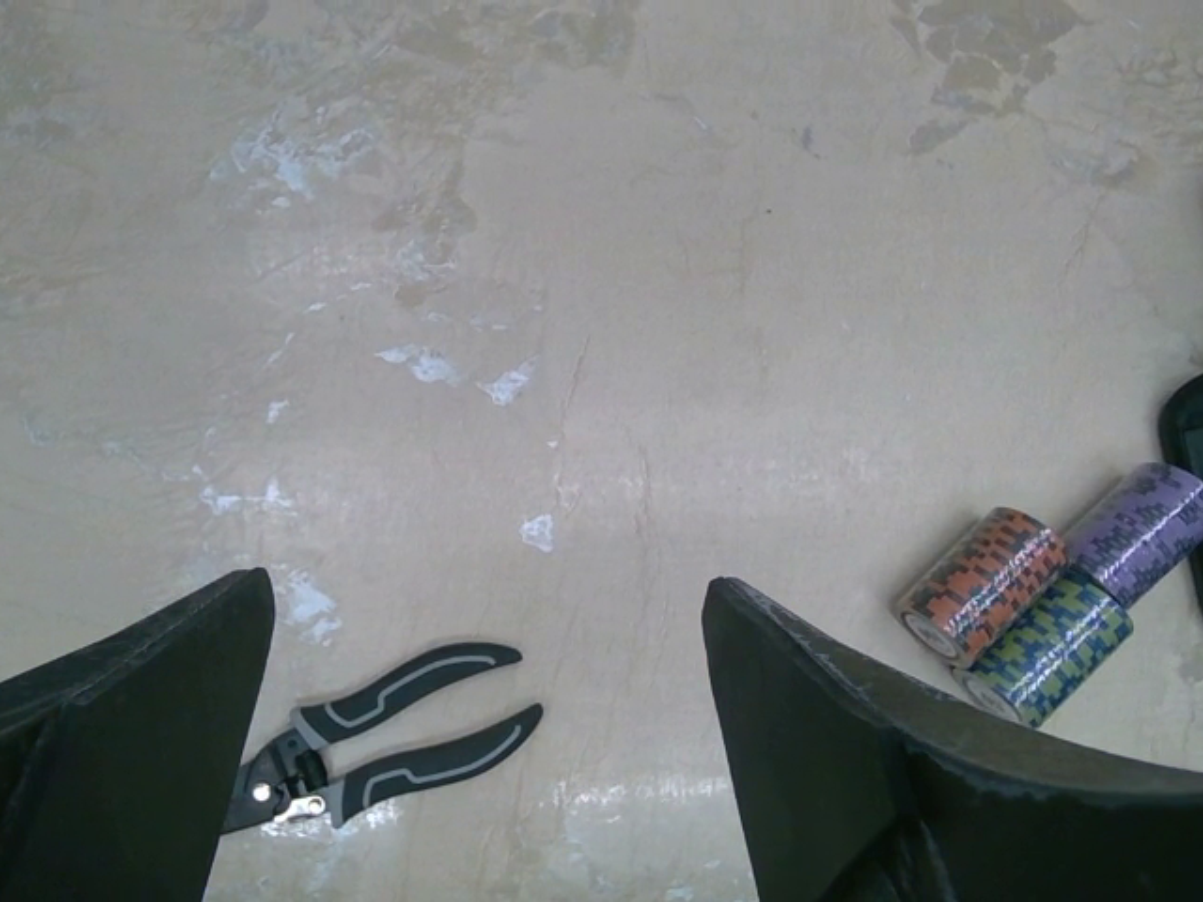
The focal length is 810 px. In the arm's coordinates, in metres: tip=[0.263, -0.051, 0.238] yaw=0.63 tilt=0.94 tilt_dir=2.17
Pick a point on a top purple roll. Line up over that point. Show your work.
Top purple roll: pixel (1151, 521)
Spot straight below the gripper: (485, 558)
Offset right in the image ~ 0.302 m
Offset up in the image ~ 0.020 m
Image right, in the arm's axes = (cos(yaw), sin(yaw)) = (cos(0.63), sin(0.63)) = (0.808, 0.589)
Image up, in the arm's axes = (-sin(yaw), cos(yaw)) = (-0.589, 0.808)
Move = offset right * image right + offset up * image up = 0.302 * (0.808, 0.589) + 0.020 * (-0.589, 0.808) = (0.232, 0.194) m
New position = tip + move = (0.263, -0.051) + (0.232, 0.194) = (0.495, 0.143) m
Distance to move = sqrt(0.232**2 + 0.194**2) = 0.302 m
Already lined up (within 0.02 m)? 0.302 >= 0.02, so no
